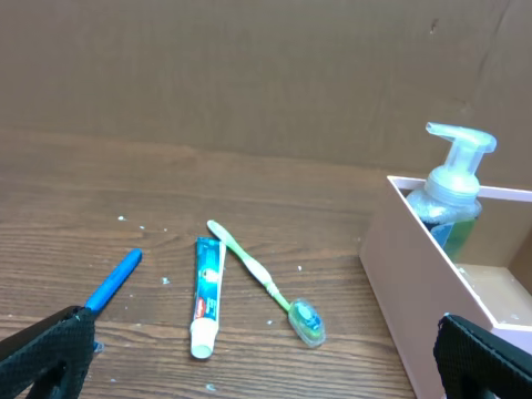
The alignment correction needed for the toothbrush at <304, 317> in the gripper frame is 3.4cm to the right and 14.6cm down.
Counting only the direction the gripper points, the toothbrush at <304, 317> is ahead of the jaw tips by 15.5cm.
